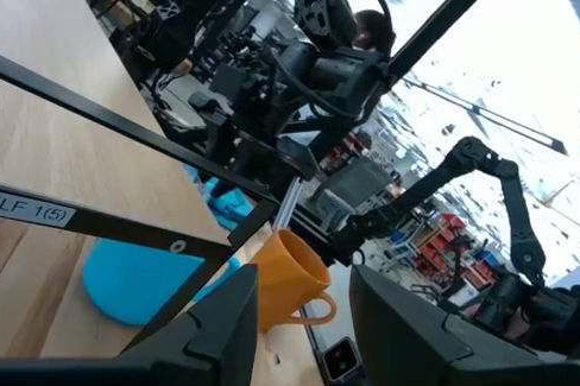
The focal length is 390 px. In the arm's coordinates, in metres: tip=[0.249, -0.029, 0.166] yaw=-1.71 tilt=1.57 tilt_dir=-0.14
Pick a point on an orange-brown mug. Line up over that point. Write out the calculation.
Orange-brown mug: pixel (292, 272)
Where the gripper would land: (216, 373)
Error right in the image: about 0.102 m
Error up in the image: about 0.279 m
Image right, in the arm's axes = (cos(yaw), sin(yaw)) = (cos(-1.71), sin(-1.71)) = (-0.139, -0.990)
Image up, in the arm's axes = (-sin(yaw), cos(yaw)) = (0.990, -0.139)
Move = error right * image right + error up * image up = 0.102 * (-0.139, -0.990) + 0.279 * (0.990, -0.139) = (0.262, -0.140) m
New position = tip + move = (0.249, -0.029) + (0.262, -0.140) = (0.511, -0.169) m
Distance to move = sqrt(0.262^2 + (-0.140)^2) = 0.297 m
Lined up already (within 0.02 m)? 0.297 >= 0.02, so no
